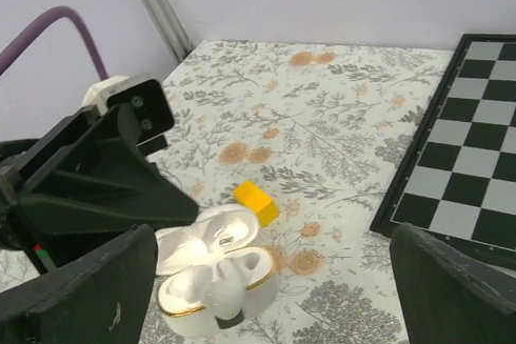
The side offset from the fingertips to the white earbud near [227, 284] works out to 1.8 centimetres to the left.
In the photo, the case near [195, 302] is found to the left of the gripper.
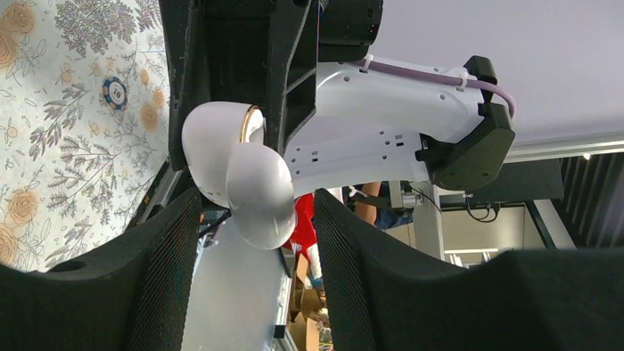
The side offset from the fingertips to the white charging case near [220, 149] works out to 1.3 centimetres to the left.
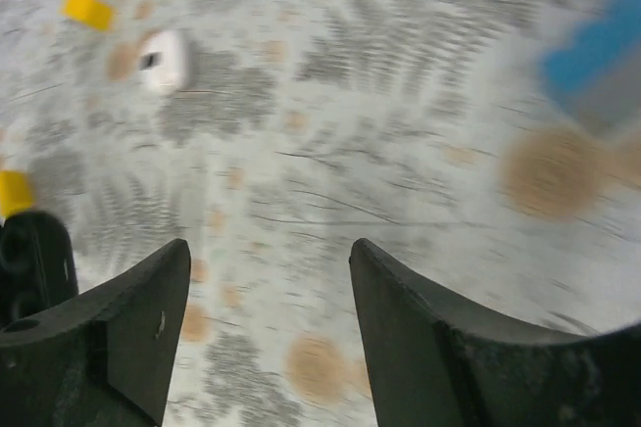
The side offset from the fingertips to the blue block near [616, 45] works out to 14.4 centimetres to the right.
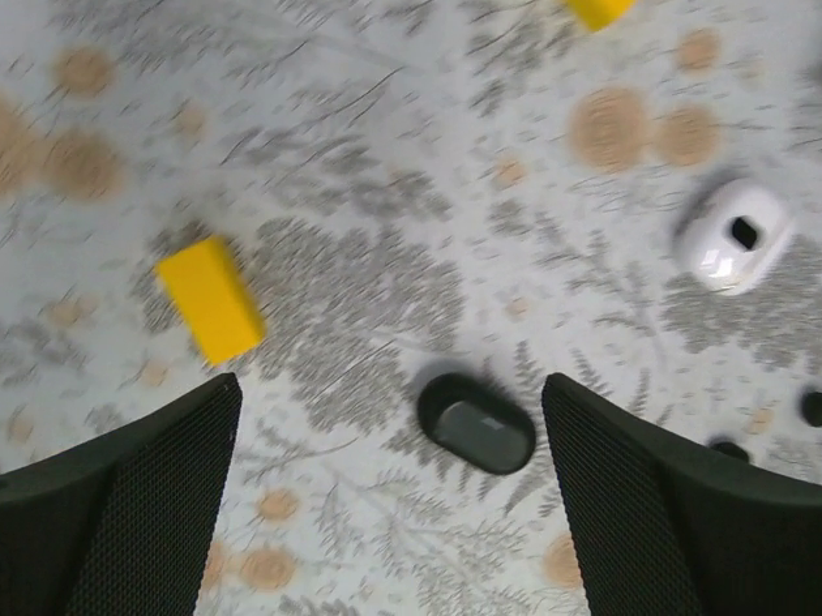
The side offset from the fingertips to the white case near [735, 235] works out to 15.9 centimetres to the right.
